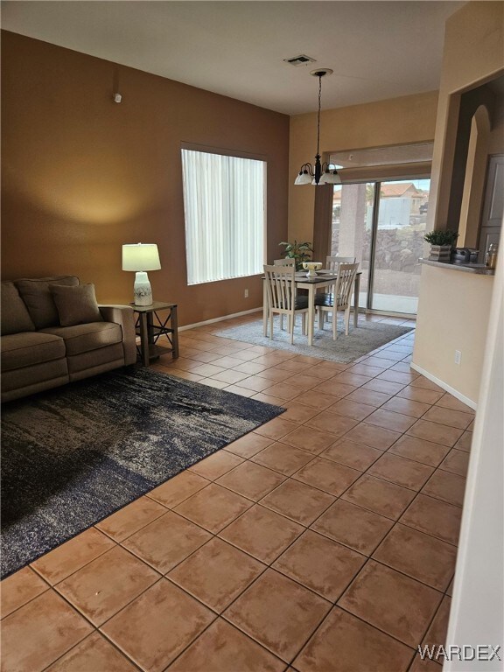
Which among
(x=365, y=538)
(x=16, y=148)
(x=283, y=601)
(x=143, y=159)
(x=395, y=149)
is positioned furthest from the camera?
(x=395, y=149)

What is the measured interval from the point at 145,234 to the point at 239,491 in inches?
140

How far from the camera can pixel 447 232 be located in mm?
3713

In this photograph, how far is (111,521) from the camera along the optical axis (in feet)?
6.94

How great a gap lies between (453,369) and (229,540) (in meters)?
2.50

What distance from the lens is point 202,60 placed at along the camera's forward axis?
4.34 meters

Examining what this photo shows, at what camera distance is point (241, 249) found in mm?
6414

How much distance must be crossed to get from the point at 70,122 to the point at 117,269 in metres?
1.48

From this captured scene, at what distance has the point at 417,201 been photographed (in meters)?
6.12

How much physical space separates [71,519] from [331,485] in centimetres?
134

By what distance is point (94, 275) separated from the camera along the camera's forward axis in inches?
181

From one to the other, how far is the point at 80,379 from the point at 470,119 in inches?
160

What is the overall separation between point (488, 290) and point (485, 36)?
5.99 feet

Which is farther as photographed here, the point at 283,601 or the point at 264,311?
the point at 264,311

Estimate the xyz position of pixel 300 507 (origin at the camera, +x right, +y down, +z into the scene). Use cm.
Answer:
(24, 86, 219)

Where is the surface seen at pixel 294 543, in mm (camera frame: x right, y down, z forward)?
(190, 931, 1952)

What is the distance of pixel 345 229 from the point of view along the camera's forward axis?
269 inches

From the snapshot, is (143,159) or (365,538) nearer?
(365,538)

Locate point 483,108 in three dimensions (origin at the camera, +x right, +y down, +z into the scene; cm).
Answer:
(238, -233, 447)

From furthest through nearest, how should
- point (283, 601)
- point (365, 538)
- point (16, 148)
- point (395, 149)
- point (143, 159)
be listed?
point (395, 149) → point (143, 159) → point (16, 148) → point (365, 538) → point (283, 601)

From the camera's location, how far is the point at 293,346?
4957 mm

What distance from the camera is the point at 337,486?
2.36 metres

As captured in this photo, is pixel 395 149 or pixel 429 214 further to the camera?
pixel 395 149
